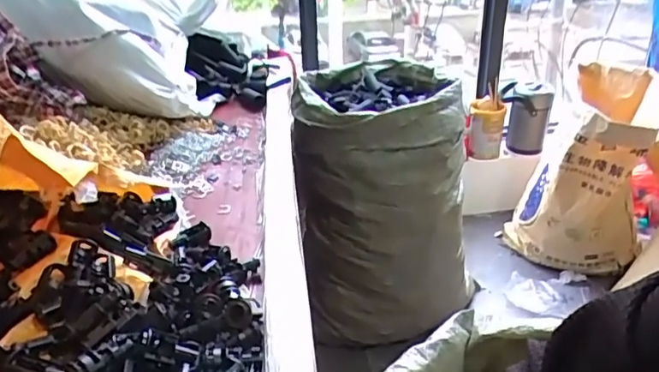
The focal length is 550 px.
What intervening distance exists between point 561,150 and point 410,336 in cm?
85.3

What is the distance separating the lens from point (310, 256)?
129.2 cm

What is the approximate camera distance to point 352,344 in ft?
4.731

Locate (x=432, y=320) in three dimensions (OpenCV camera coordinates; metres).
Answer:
(0.261, 0.339, 1.400)

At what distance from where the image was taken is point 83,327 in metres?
0.494

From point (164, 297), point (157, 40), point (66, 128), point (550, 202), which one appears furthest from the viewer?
point (550, 202)

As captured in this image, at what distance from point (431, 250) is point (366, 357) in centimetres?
37.2

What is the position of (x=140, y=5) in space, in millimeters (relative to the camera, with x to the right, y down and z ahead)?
(-407, -389, 1194)

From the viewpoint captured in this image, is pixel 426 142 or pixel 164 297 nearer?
pixel 164 297

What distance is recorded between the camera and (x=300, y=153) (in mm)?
1195

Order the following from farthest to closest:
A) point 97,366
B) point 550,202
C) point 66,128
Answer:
point 550,202
point 66,128
point 97,366

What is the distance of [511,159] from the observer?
6.043 feet

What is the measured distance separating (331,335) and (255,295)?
87.2 cm

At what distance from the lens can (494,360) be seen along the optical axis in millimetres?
783

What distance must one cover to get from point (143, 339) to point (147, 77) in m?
0.659

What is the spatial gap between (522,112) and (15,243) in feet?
4.903

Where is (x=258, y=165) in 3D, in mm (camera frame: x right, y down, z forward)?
(-117, -33, 903)

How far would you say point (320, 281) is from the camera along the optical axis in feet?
4.376

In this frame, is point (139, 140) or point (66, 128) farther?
point (139, 140)

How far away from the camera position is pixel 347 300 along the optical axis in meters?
1.348

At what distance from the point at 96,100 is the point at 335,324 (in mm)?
777

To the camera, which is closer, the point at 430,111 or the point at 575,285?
the point at 430,111

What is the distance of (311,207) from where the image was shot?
1254 mm
